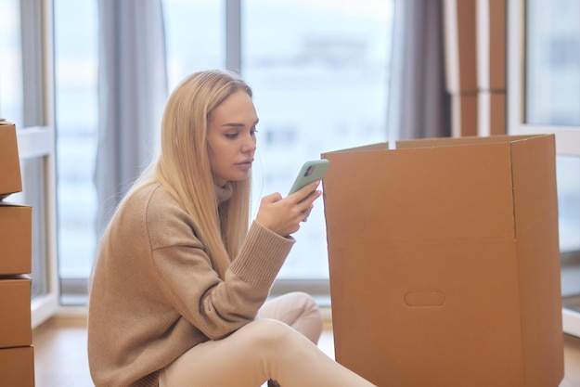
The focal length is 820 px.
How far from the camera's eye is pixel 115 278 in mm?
1628

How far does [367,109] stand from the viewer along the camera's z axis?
331 centimetres

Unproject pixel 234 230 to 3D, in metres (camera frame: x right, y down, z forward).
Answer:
(-0.12, 0.08, 1.81)

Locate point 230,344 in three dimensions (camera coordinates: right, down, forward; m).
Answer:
(-0.11, 0.28, 1.52)

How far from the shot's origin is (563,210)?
2.69m

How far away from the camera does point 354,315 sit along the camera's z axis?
162 centimetres

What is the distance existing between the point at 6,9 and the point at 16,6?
0.10 metres

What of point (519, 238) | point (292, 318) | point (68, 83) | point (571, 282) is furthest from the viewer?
point (68, 83)

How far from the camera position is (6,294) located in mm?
1797

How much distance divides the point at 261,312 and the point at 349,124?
1.47 meters

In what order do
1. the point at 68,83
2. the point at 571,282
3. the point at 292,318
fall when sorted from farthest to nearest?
1. the point at 68,83
2. the point at 571,282
3. the point at 292,318

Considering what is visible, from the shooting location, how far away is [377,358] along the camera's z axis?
1.62 meters

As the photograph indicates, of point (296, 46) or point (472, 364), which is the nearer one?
point (472, 364)

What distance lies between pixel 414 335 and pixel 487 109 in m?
1.47

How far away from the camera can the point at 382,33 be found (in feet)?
10.7

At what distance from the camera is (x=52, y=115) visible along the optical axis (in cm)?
306

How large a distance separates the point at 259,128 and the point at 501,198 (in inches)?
73.2

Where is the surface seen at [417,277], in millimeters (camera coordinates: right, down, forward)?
(246, 161, 1580)

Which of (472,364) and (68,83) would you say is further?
(68,83)

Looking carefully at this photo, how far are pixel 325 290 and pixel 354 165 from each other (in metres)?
1.84

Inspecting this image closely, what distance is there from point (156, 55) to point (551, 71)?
4.65ft

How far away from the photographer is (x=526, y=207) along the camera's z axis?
1.60 metres
